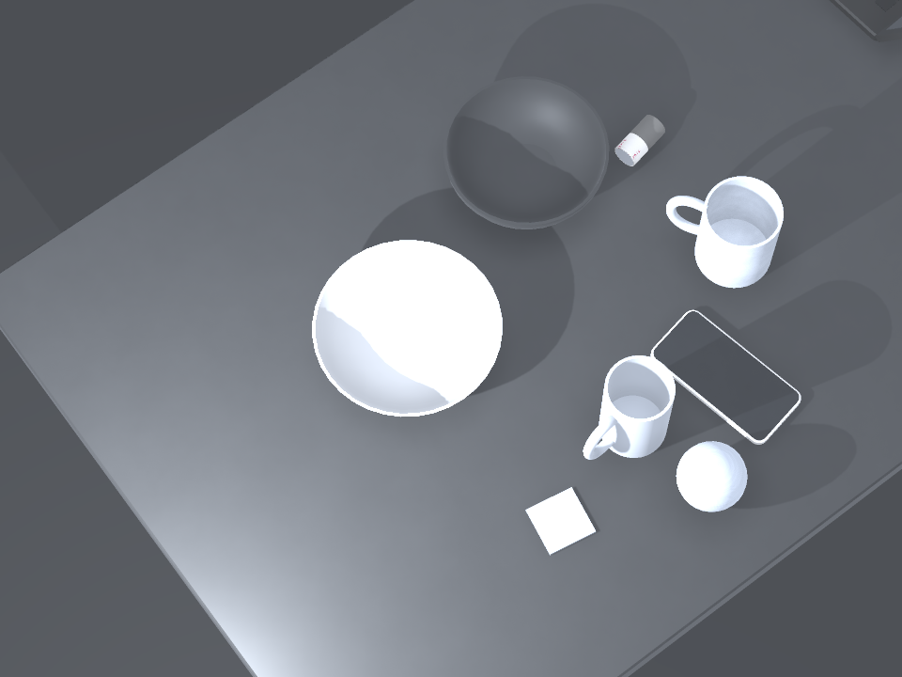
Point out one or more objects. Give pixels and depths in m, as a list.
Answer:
- mug [733, 229]: 2.210 m

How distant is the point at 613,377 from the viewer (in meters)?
2.069

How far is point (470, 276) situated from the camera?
2150mm

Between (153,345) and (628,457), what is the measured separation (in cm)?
48.0

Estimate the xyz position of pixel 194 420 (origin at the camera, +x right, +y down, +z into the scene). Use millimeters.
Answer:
(-250, 80, 2147)

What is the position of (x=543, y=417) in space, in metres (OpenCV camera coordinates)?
(0.090, 0.076, 2.143)

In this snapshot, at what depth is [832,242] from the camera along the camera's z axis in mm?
2208

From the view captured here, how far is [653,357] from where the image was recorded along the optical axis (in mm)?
2156

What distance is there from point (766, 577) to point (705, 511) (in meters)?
0.819

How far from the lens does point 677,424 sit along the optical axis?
7.016 feet

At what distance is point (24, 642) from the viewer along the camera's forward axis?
2849 mm

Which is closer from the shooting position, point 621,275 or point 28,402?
point 621,275

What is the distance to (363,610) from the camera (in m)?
2.074

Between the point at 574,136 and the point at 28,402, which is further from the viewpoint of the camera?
the point at 28,402

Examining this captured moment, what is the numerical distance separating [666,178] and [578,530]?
0.385 meters

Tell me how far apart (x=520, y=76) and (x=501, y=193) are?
0.119 meters

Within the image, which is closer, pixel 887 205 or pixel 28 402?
pixel 887 205

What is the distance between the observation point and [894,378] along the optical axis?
215.3 cm
